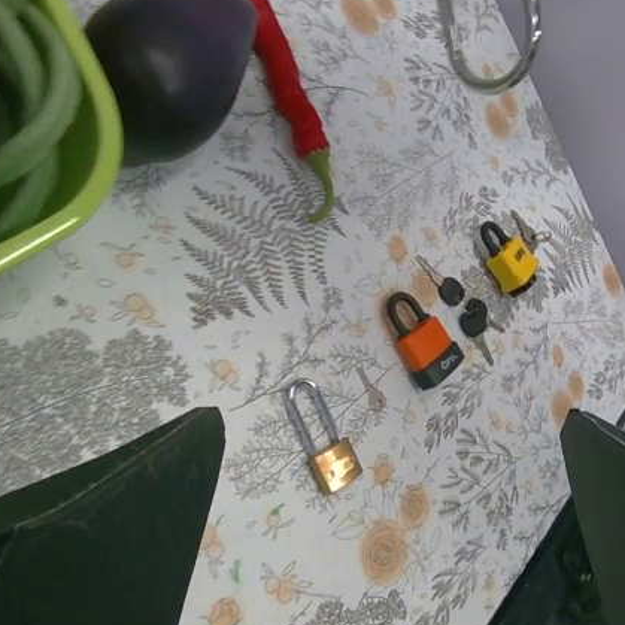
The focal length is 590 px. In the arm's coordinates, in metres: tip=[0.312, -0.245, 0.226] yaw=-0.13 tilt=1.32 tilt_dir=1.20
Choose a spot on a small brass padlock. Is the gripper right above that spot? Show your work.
Small brass padlock: pixel (322, 439)
Where the gripper would land: (114, 489)
Gap right in the picture: about 0.122 m
Gap up in the picture: about 0.043 m
Picture right, in the arm's axes = (cos(yaw), sin(yaw)) = (cos(-0.13), sin(-0.13)) = (0.992, -0.130)
Picture up, in the arm's axes = (-sin(yaw), cos(yaw)) = (0.130, 0.992)
Move = gap right * picture right + gap up * picture up = 0.122 * (0.992, -0.130) + 0.043 * (0.130, 0.992) = (0.127, 0.027) m
Goal = tip + move = (0.312, -0.245) + (0.127, 0.027) = (0.439, -0.218) m
Length of the move = sqrt(0.127^2 + 0.027^2) = 0.130 m
Lined up (within 0.02 m)? 0.130 >= 0.02, so no
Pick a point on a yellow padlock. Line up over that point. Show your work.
Yellow padlock: pixel (507, 260)
Where the gripper would land: (114, 489)
Gap right in the picture: about 0.284 m
Gap up in the picture: about 0.221 m
Picture right, in the arm's axes = (cos(yaw), sin(yaw)) = (cos(-0.13), sin(-0.13)) = (0.992, -0.130)
Picture up, in the arm's axes = (-sin(yaw), cos(yaw)) = (0.130, 0.992)
Move = gap right * picture right + gap up * picture up = 0.284 * (0.992, -0.130) + 0.221 * (0.130, 0.992) = (0.310, 0.182) m
Goal = tip + move = (0.312, -0.245) + (0.310, 0.182) = (0.622, -0.063) m
Length of the move = sqrt(0.310^2 + 0.182^2) = 0.359 m
Lined up before moving (within 0.02 m)? 0.359 >= 0.02, so no
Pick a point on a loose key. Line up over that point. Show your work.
Loose key: pixel (370, 388)
Where the gripper would land: (114, 489)
Gap right in the picture: about 0.159 m
Gap up in the picture: about 0.084 m
Picture right, in the arm's axes = (cos(yaw), sin(yaw)) = (cos(-0.13), sin(-0.13)) = (0.992, -0.130)
Picture up, in the arm's axes = (-sin(yaw), cos(yaw)) = (0.130, 0.992)
Move = gap right * picture right + gap up * picture up = 0.159 * (0.992, -0.130) + 0.084 * (0.130, 0.992) = (0.169, 0.063) m
Goal = tip + move = (0.312, -0.245) + (0.169, 0.063) = (0.481, -0.182) m
Length of the move = sqrt(0.169^2 + 0.063^2) = 0.180 m
Lined up before moving (within 0.02 m)? 0.180 >= 0.02, so no
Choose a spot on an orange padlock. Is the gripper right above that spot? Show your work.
Orange padlock: pixel (422, 342)
Where the gripper would land: (114, 489)
Gap right in the picture: about 0.190 m
Gap up in the picture: about 0.122 m
Picture right, in the arm's axes = (cos(yaw), sin(yaw)) = (cos(-0.13), sin(-0.13)) = (0.992, -0.130)
Picture up, in the arm's axes = (-sin(yaw), cos(yaw)) = (0.130, 0.992)
Move = gap right * picture right + gap up * picture up = 0.190 * (0.992, -0.130) + 0.122 * (0.130, 0.992) = (0.204, 0.096) m
Goal = tip + move = (0.312, -0.245) + (0.204, 0.096) = (0.516, -0.149) m
Length of the move = sqrt(0.204^2 + 0.096^2) = 0.225 m
Lined up (within 0.02 m)? 0.225 >= 0.02, so no
